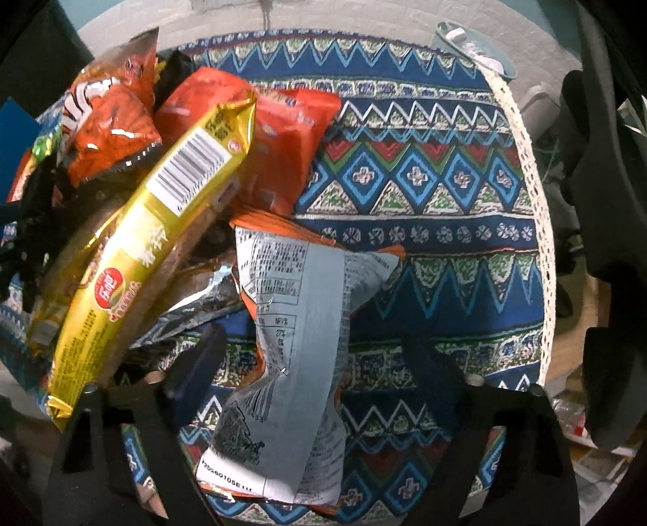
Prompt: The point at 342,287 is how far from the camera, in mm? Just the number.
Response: 83

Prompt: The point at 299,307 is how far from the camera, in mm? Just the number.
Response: 80

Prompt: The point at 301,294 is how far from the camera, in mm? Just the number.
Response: 83

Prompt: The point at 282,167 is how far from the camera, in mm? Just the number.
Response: 139

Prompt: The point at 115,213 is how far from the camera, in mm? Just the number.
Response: 124

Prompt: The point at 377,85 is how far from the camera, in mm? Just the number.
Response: 164

